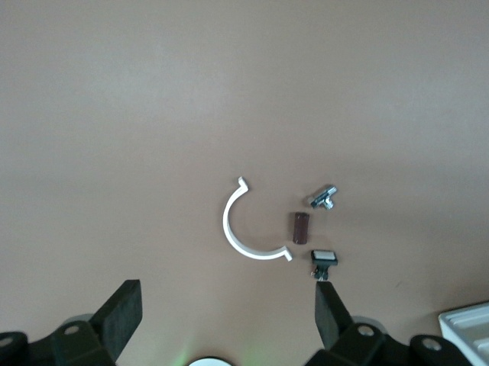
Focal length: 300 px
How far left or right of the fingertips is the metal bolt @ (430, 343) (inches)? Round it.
Right by 3 in.
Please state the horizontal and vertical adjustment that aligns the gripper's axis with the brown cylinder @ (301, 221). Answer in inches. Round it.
Right by 5 in, down by 2 in.
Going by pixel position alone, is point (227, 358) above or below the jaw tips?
Below.
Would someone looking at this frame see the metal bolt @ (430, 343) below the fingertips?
Yes.
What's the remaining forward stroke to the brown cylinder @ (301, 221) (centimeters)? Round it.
42 cm.
